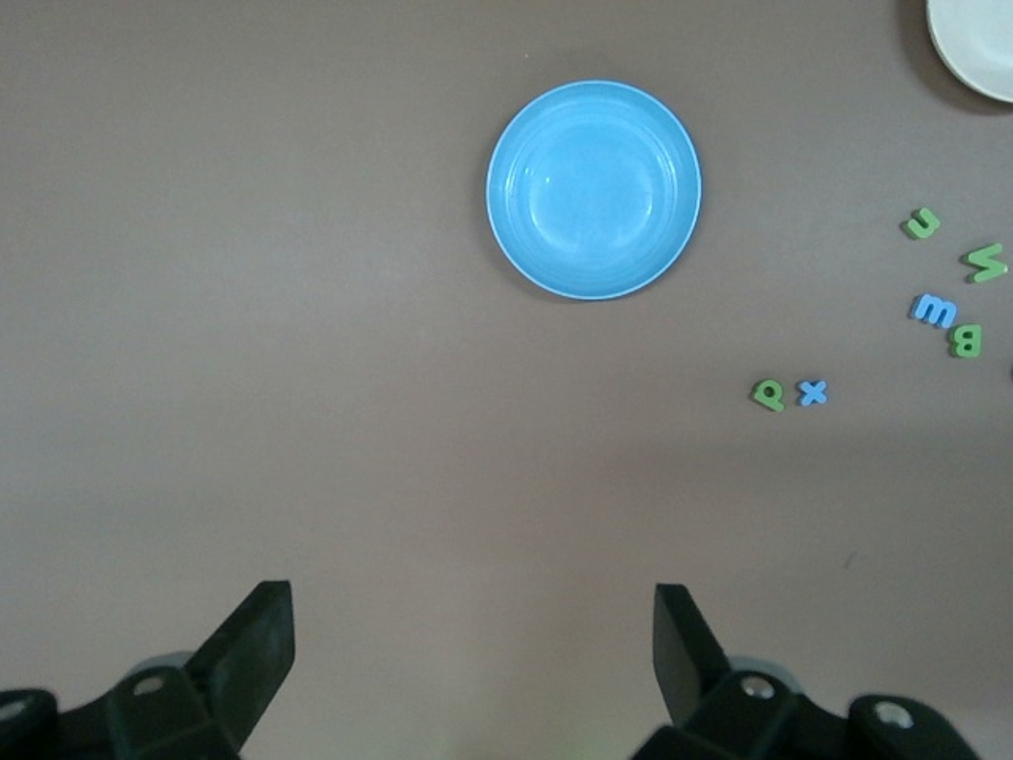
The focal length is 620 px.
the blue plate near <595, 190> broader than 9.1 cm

yes

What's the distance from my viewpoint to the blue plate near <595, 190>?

58.9 cm

